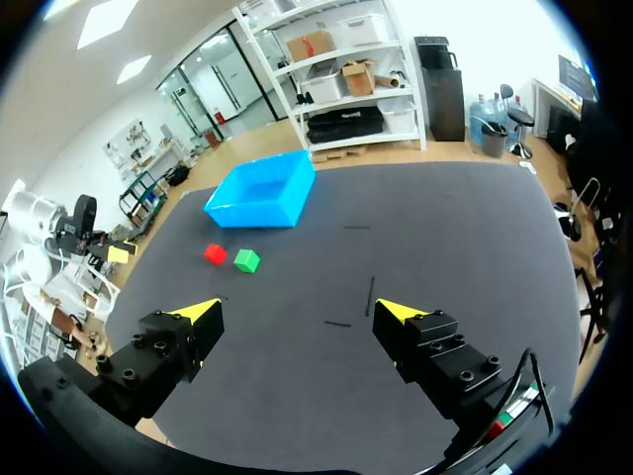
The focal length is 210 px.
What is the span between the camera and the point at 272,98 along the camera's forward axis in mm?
3166

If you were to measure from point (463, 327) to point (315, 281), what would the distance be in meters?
0.22

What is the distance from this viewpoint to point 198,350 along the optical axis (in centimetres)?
7.4

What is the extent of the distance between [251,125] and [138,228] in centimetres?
290.8

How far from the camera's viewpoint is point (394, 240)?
30.0 centimetres

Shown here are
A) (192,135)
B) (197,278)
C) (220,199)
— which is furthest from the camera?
(192,135)

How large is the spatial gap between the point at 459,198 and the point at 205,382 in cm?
53.2

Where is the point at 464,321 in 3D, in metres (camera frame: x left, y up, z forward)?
(-0.193, -0.110, 0.182)

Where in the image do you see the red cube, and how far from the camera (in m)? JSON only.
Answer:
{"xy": [215, 253], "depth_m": 0.406}

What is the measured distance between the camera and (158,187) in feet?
11.67

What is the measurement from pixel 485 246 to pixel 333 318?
24.7cm

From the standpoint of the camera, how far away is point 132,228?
301.8 centimetres

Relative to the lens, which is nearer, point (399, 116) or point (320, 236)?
point (320, 236)

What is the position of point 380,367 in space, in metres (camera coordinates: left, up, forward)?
(-0.087, -0.159, 0.194)

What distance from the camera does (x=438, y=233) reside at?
0.899 feet

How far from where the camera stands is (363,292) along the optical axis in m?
0.27

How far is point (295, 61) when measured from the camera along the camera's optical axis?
1.29 meters

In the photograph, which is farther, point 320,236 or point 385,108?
point 385,108
